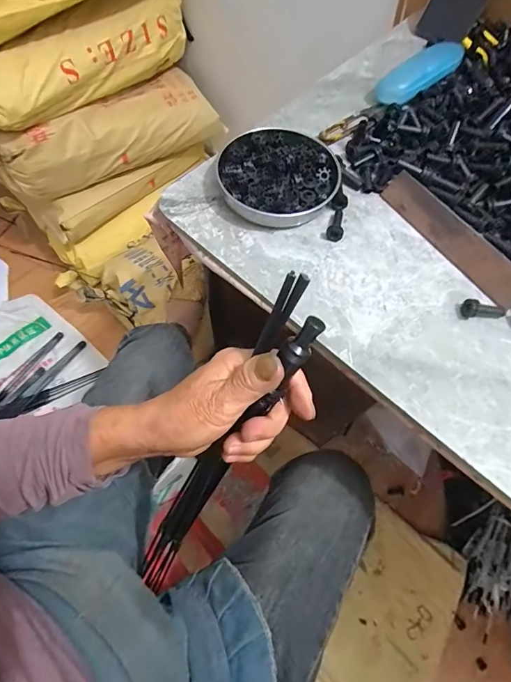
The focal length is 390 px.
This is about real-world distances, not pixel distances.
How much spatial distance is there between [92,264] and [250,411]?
3.631 feet

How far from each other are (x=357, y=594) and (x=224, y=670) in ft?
2.327

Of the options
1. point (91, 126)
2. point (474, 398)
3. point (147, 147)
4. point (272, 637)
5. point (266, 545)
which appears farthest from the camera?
point (147, 147)

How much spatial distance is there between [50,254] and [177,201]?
3.738 feet

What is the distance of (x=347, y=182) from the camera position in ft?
1.507

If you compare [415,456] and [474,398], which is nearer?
[474,398]

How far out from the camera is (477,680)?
3.156ft

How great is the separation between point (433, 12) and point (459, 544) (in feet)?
3.660

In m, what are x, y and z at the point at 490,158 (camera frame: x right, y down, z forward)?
(0.273, -0.215, 0.453)

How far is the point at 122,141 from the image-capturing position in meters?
0.994

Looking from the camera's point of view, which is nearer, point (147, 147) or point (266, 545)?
point (266, 545)

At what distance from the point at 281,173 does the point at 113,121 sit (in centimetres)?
77.9

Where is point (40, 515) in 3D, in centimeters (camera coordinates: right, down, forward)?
(-23.1, 18.4, 41.8)

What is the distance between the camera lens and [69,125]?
918mm

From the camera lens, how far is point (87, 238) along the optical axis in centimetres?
115.9

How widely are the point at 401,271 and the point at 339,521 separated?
297 millimetres

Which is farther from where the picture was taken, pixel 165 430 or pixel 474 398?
pixel 474 398

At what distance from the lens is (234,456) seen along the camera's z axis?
297 mm

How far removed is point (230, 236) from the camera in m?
0.425

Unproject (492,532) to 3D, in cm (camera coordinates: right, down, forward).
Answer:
(56.4, 45.3, 100.8)

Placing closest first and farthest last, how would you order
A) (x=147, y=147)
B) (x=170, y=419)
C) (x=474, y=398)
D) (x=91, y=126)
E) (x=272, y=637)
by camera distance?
(x=170, y=419) → (x=474, y=398) → (x=272, y=637) → (x=91, y=126) → (x=147, y=147)

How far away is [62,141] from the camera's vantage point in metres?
0.923

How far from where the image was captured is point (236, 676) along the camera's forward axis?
15.66 inches
